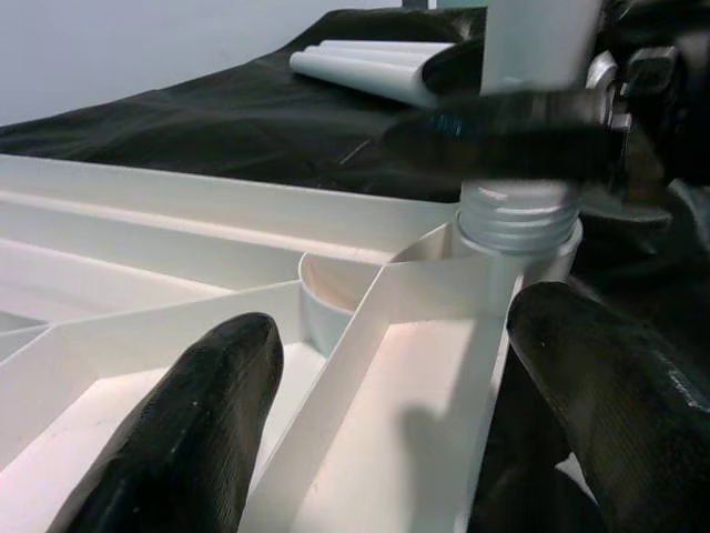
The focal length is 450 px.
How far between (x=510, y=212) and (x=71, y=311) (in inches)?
8.78

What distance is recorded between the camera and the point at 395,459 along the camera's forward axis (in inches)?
6.04

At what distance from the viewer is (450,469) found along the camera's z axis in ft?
0.489

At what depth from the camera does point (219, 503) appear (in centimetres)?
6.6

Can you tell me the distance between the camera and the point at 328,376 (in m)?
0.156

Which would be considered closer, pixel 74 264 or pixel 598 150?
pixel 598 150

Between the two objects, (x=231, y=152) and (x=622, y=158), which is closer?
(x=622, y=158)

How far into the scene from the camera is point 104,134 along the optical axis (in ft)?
1.538

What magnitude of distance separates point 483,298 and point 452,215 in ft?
0.144

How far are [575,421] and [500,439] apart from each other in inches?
3.37

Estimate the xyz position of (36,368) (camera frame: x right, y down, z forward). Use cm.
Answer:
(-13.0, 3.9, 17.8)

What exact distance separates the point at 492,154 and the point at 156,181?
227mm

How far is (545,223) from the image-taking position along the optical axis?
0.185m

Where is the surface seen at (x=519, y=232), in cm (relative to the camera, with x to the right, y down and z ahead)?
(6.6, -1.5, 18.9)

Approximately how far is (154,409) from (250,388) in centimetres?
2.0

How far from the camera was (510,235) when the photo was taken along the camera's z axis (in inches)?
7.51

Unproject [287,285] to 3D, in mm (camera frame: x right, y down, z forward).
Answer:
(-32, 7, 195)

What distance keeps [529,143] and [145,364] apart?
17.7 cm

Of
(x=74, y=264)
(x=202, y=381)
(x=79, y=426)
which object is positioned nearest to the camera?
(x=202, y=381)

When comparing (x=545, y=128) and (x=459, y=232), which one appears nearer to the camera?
(x=545, y=128)

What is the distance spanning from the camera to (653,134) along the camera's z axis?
0.132 meters

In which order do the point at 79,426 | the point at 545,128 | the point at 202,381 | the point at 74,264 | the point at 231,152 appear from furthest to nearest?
the point at 231,152 → the point at 74,264 → the point at 79,426 → the point at 545,128 → the point at 202,381

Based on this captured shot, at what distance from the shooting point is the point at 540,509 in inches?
5.44
